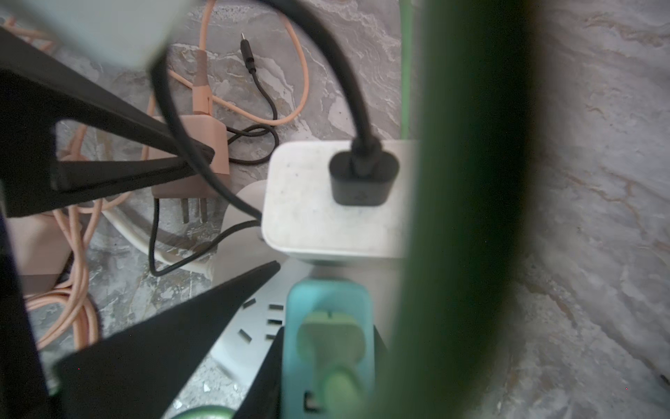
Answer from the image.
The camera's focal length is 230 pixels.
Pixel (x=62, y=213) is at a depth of 149 mm.
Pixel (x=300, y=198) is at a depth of 69 mm.
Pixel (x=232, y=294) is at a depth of 78 mm.
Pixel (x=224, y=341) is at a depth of 117 mm.
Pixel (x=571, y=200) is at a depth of 149 mm.
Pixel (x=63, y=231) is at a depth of 148 mm.
